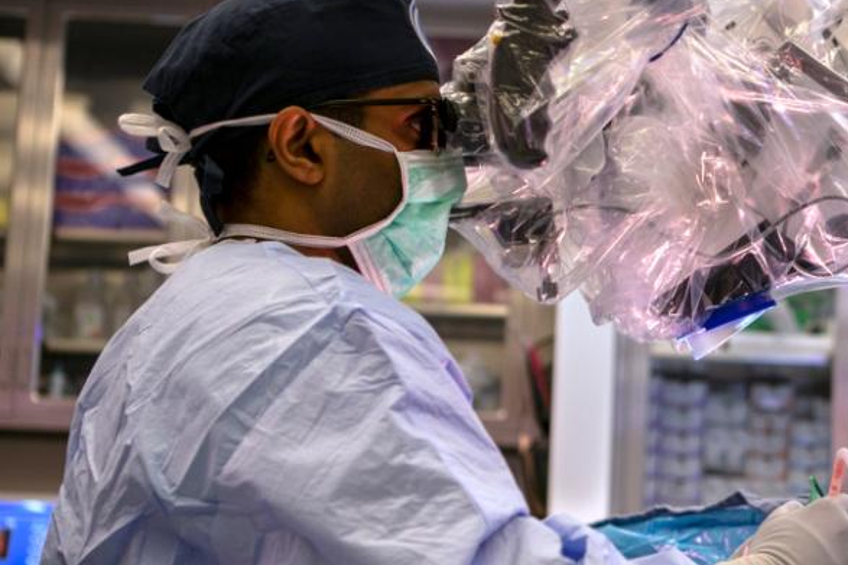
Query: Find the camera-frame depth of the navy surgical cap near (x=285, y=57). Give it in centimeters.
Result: About 183.9 centimeters
